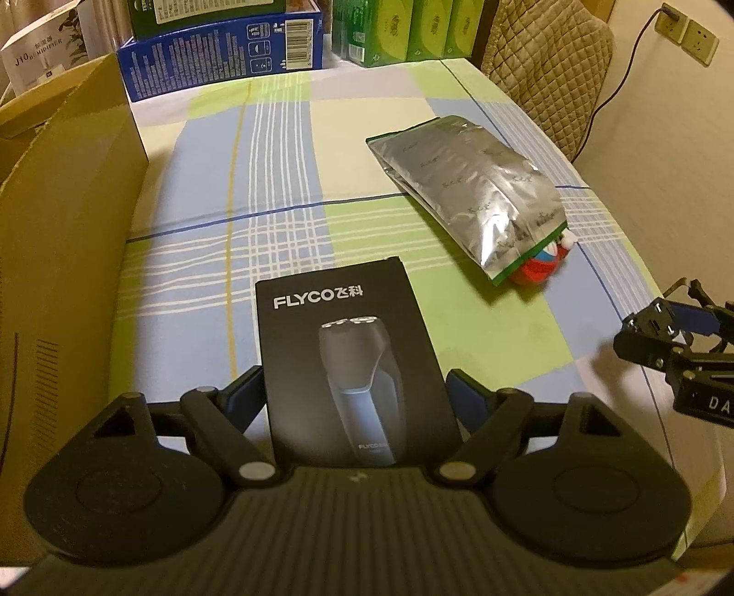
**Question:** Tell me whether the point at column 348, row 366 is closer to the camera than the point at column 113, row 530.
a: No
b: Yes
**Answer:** a

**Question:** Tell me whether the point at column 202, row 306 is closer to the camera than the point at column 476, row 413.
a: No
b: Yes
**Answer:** a

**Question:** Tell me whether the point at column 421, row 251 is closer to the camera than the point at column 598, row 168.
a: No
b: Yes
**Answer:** b

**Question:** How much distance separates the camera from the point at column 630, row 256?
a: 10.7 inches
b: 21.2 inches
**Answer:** a

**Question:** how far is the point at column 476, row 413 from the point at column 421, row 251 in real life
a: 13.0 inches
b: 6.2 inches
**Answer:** b

